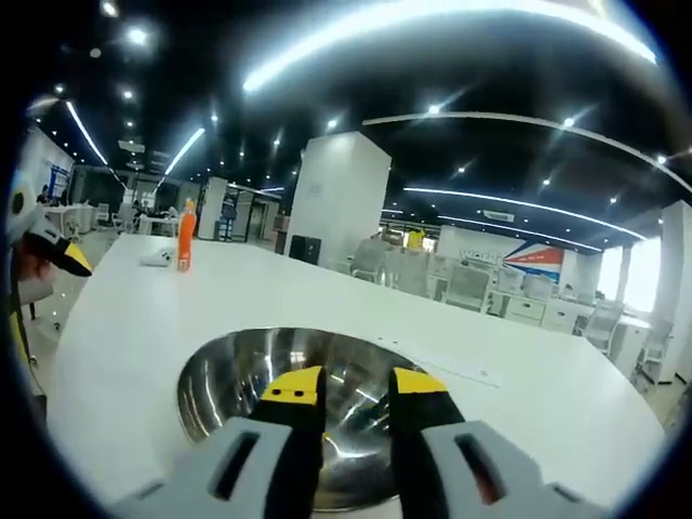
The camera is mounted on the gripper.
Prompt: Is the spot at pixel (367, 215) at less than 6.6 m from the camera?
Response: Yes.

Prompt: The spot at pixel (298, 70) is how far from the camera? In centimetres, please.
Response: Maybe 198.5 cm.

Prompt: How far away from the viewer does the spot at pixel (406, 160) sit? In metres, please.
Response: Approximately 4.040 m.

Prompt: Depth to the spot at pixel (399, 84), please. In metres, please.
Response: 2.075 m.

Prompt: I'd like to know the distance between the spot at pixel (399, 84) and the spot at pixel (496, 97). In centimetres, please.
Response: roughly 117.3 cm

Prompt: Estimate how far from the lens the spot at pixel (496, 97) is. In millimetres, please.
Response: Approximately 1752 mm.

